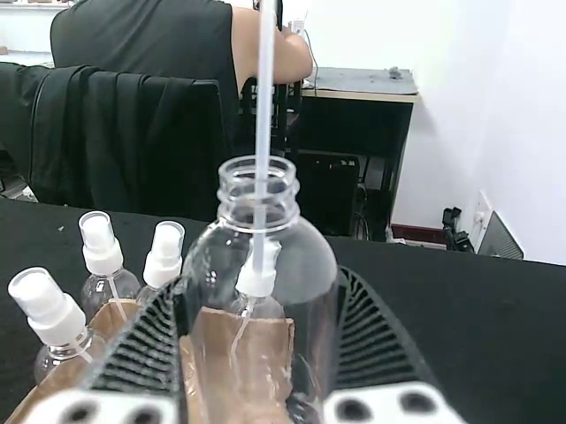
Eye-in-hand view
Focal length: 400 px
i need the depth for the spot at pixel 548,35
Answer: Approx. 1.078 metres.
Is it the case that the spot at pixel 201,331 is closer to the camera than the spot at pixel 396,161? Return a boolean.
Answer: True
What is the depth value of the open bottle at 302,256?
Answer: Approx. 0.108 metres.
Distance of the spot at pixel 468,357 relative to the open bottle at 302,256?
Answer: Approx. 0.314 metres.
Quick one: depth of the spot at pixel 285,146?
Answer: Approx. 1.518 metres.
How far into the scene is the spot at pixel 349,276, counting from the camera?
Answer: Approx. 0.115 metres.
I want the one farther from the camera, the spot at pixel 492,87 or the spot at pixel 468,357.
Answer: The spot at pixel 492,87.
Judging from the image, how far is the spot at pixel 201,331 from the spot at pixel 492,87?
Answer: Approx. 1.714 metres.
